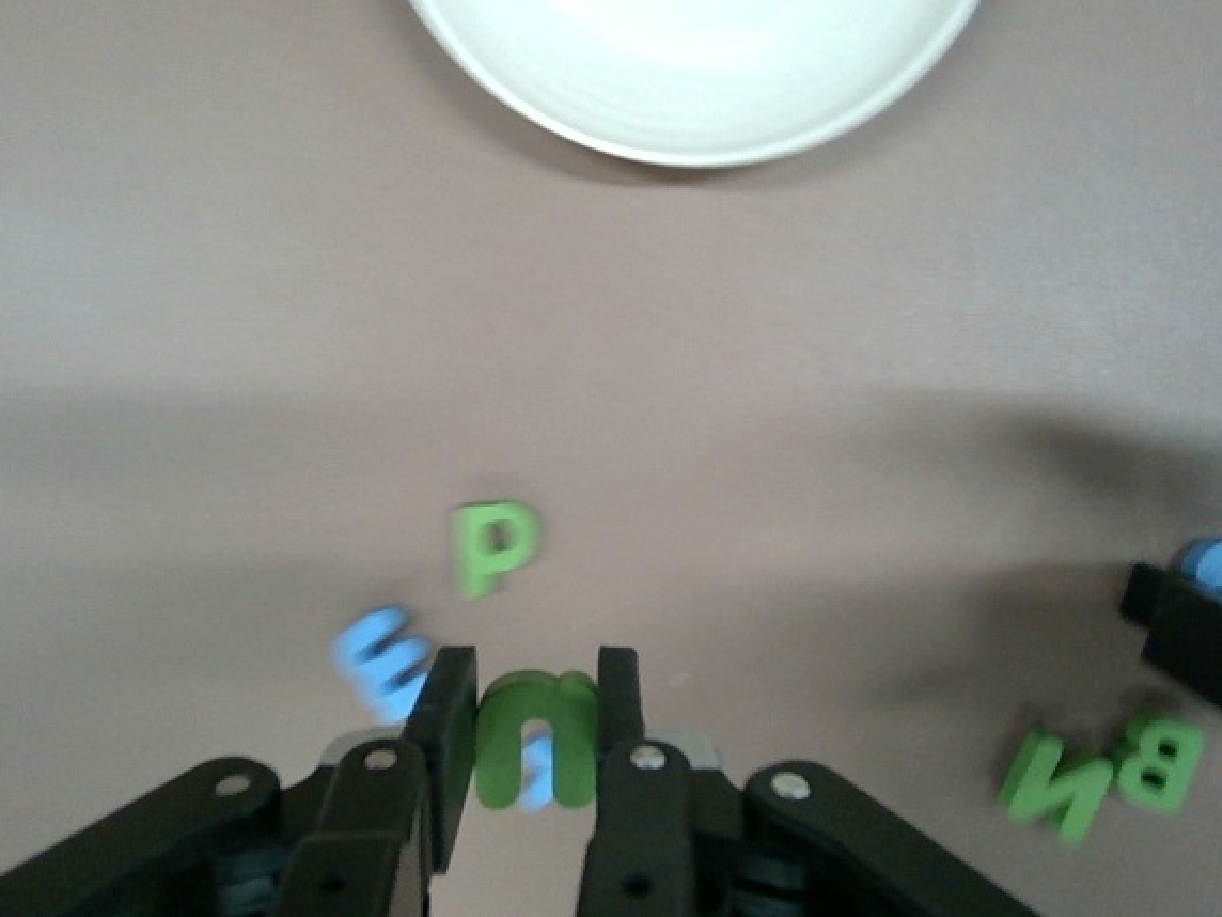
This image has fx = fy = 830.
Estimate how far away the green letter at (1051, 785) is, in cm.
27.7
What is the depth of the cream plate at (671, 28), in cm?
25.5
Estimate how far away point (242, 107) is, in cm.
28.0
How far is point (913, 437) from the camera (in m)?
0.290
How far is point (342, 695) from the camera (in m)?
0.293
